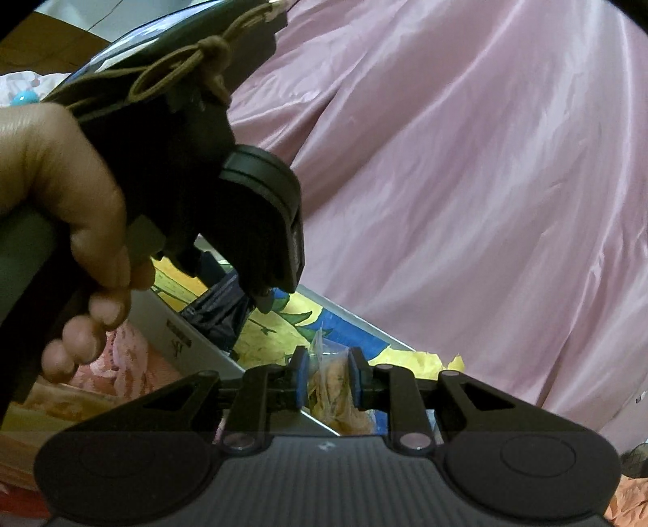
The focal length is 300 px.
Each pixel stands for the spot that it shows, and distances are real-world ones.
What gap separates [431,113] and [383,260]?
0.30 m

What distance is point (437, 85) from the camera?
45.4cm

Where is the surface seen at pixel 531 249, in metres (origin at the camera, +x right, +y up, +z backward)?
(0.305, 0.048, -0.371)

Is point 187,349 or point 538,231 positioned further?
point 538,231

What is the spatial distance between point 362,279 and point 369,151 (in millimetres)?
226

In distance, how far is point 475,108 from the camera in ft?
1.37

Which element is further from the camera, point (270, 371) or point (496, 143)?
point (496, 143)

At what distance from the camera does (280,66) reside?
0.45 metres

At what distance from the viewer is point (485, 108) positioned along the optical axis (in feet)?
1.31

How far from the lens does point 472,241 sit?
0.39 metres

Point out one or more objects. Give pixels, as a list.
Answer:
- dark packet [217, 311]

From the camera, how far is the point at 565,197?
337mm

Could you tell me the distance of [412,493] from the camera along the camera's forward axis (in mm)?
40

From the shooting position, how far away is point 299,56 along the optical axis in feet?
1.46

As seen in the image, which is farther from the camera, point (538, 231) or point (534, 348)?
point (534, 348)

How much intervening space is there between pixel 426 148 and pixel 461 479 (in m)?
0.52

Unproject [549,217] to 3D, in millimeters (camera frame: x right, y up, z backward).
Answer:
(332, 96, -351)
